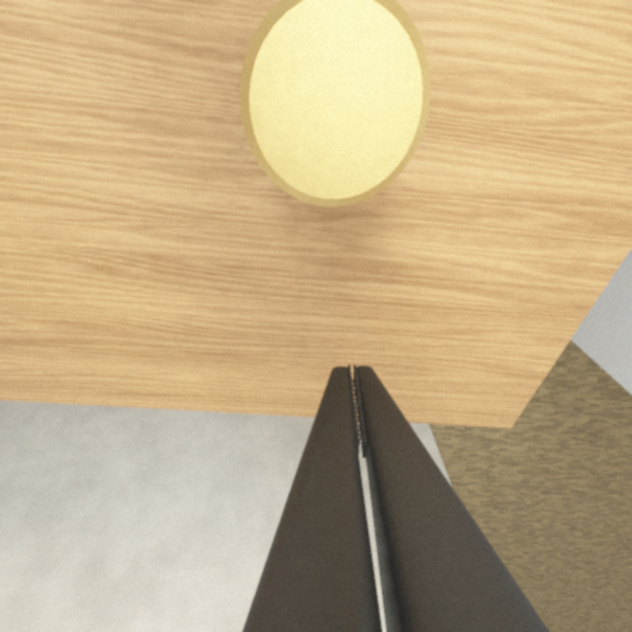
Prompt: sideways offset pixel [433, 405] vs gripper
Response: right 12.1 cm

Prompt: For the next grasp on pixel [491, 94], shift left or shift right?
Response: right

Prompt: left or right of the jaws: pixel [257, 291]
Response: left

